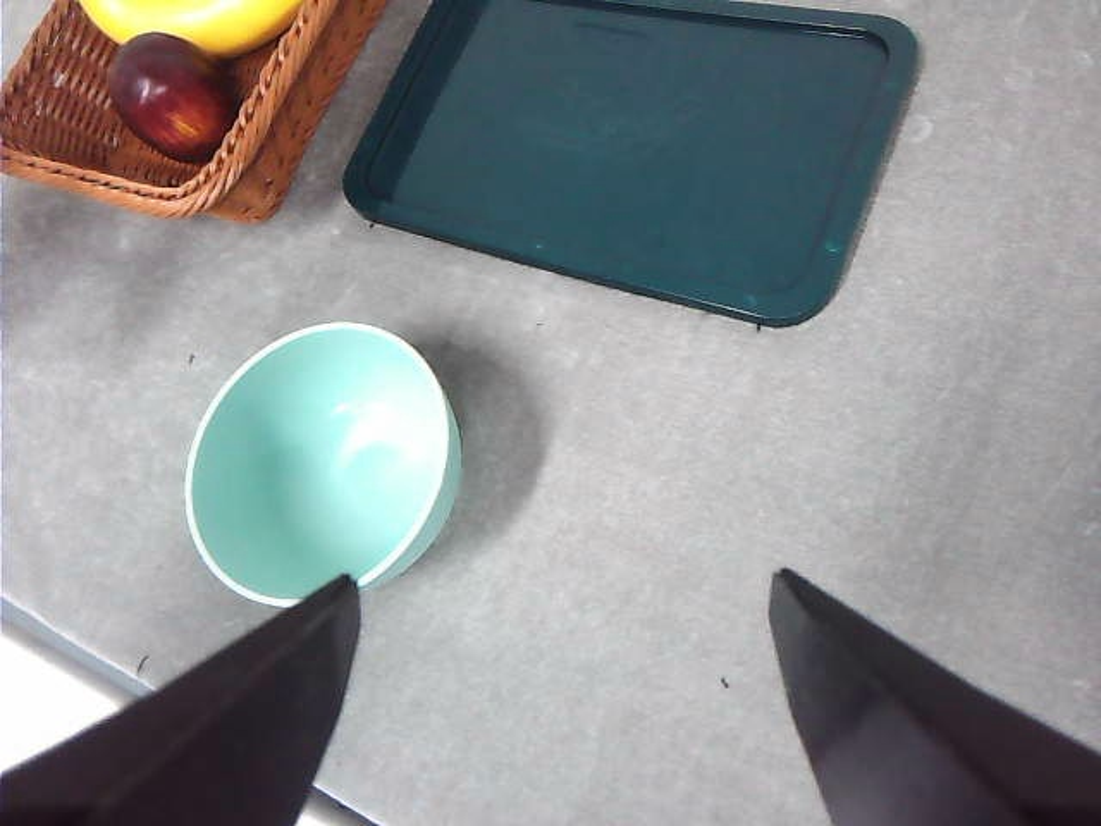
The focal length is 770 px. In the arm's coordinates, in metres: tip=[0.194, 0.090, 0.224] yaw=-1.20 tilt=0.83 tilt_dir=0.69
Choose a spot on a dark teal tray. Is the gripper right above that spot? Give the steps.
Dark teal tray: at (682, 150)
Where the gripper would land: (727, 685)
Gap right in the picture ≈ -0.002 m
Gap up in the picture ≈ 0.246 m
Picture right, in the arm's axes = (cos(yaw), sin(yaw)) = (cos(-1.20), sin(-1.20)) = (0.362, -0.932)
Picture up, in the arm's axes = (-sin(yaw), cos(yaw)) = (0.932, 0.362)
Move = gap right × picture right + gap up × picture up = -0.002 × (0.362, -0.932) + 0.246 × (0.932, 0.362) = (0.229, 0.091) m
Target = tip + move = (0.194, 0.090) + (0.229, 0.091) = (0.423, 0.181) m
Length of the move = √(0.229² + 0.091²) = 0.246 m
Lined up (within 0.02 m)? 0.246 ≥ 0.02, so no
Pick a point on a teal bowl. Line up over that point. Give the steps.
Teal bowl: at (322, 463)
Where the gripper would land: (727, 685)
Gap right in the picture ≈ -0.185 m
Gap up in the picture ≈ 0.102 m
Picture right, in the arm's axes = (cos(yaw), sin(yaw)) = (cos(-1.20), sin(-1.20)) = (0.362, -0.932)
Picture up, in the arm's axes = (-sin(yaw), cos(yaw)) = (0.932, 0.362)
Move = gap right × picture right + gap up × picture up = -0.185 × (0.362, -0.932) + 0.102 × (0.932, 0.362) = (0.028, 0.209) m
Target = tip + move = (0.194, 0.090) + (0.028, 0.209) = (0.222, 0.299) m
Length of the move = √(0.028² + 0.209²) = 0.211 m
Lined up before the move (within 0.02 m)? 0.211 ≥ 0.02, so no
